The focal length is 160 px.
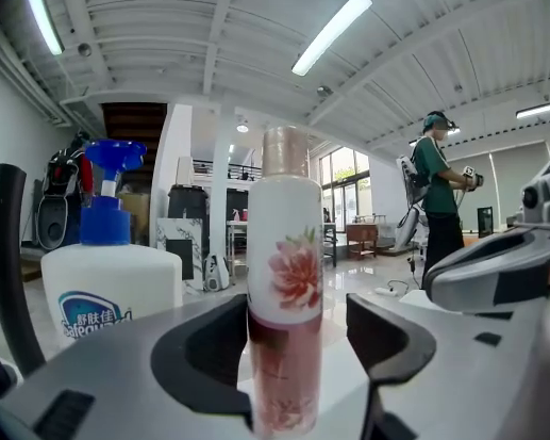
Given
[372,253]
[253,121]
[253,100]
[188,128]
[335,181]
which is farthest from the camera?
[253,121]

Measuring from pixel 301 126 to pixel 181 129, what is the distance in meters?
2.54

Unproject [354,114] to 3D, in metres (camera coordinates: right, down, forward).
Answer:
(1.532, -2.121, 2.608)

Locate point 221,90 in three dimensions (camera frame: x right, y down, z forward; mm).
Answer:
(-947, -2131, 2224)

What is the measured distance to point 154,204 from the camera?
2.11m

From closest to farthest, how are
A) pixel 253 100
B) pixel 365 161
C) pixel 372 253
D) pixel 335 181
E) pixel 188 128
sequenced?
pixel 253 100 < pixel 372 253 < pixel 188 128 < pixel 365 161 < pixel 335 181

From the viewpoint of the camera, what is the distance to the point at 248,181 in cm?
872.2

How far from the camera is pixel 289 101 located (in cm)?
251.9

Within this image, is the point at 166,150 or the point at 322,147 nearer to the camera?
the point at 166,150

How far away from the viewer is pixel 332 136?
3.11m

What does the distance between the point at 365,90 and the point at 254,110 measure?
6.204 feet

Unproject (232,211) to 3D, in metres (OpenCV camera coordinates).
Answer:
(-0.666, -0.131, 2.518)

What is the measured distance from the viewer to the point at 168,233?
1593 millimetres

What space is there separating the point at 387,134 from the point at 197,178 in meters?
8.08

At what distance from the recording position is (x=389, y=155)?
3.88 meters

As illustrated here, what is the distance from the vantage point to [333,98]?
85.10 inches

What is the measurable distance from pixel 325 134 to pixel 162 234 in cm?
333.6

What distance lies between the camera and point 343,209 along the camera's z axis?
16.058ft

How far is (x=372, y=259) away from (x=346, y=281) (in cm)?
155.8

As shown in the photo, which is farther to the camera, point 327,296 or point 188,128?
point 188,128

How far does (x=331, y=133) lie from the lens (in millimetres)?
3081

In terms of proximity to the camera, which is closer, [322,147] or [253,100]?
[253,100]

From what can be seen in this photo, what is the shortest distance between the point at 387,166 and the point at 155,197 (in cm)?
571.7
